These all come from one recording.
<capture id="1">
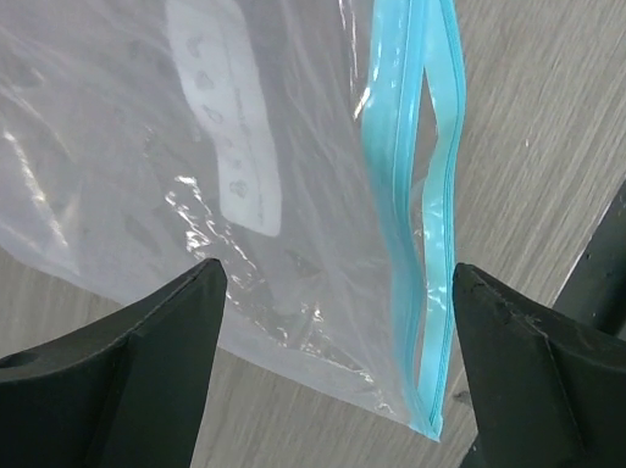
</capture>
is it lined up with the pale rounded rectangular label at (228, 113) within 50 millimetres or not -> nope
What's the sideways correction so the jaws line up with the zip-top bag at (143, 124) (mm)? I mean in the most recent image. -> 124 millimetres to the left
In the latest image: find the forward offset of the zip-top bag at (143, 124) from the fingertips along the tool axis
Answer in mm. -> 150 millimetres
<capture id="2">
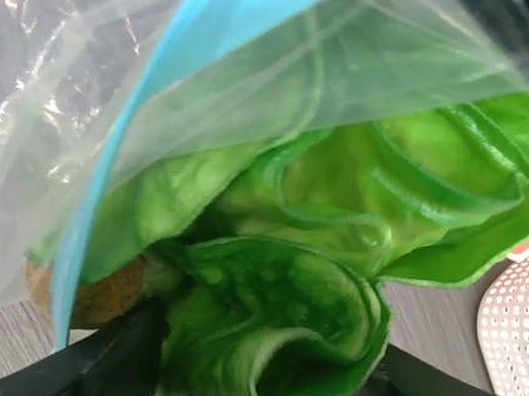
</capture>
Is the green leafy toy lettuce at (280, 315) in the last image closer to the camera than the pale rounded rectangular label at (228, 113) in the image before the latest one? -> yep
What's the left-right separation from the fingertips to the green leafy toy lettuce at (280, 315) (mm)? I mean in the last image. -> 10 millimetres to the right
